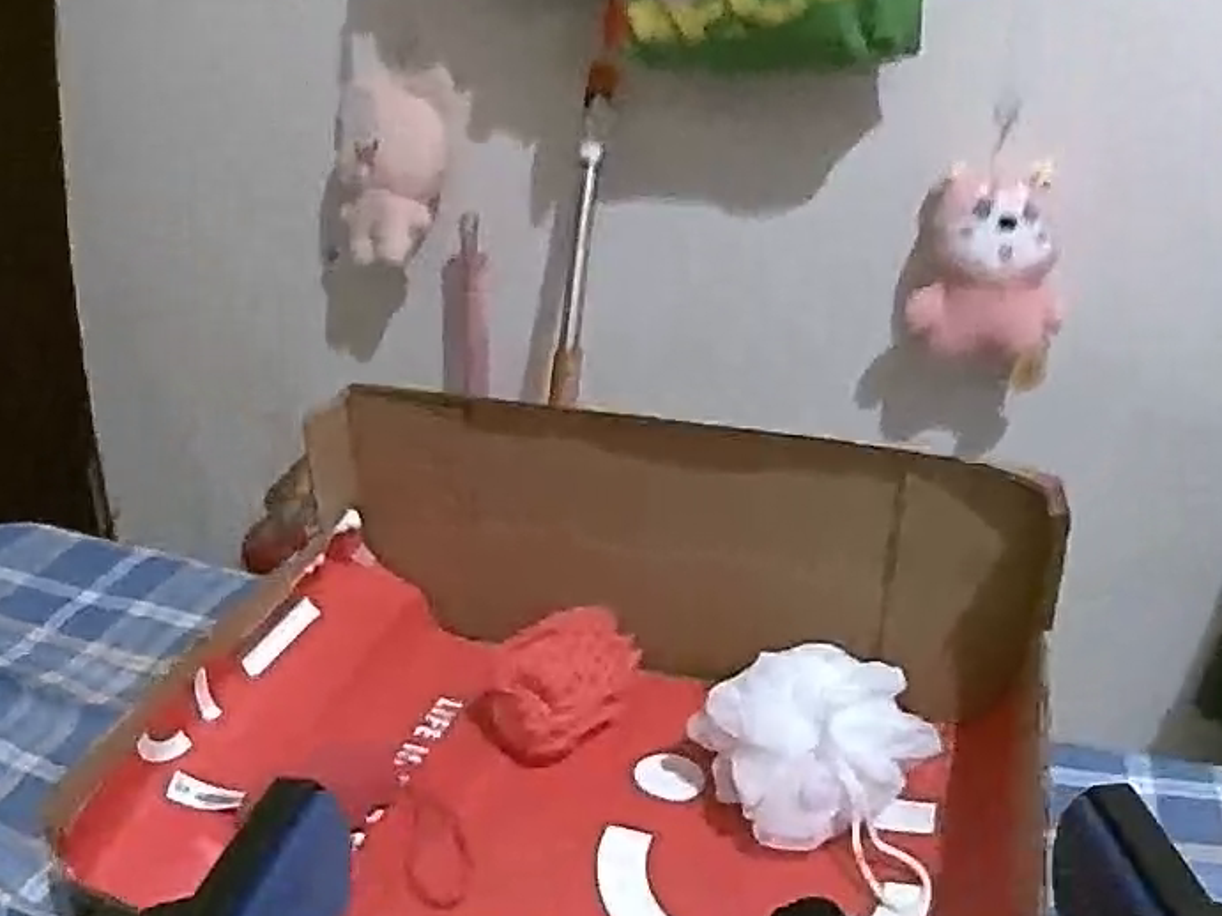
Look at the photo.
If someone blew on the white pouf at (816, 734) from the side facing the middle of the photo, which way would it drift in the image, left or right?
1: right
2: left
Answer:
1
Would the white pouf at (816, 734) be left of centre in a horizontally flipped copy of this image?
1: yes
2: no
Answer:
1
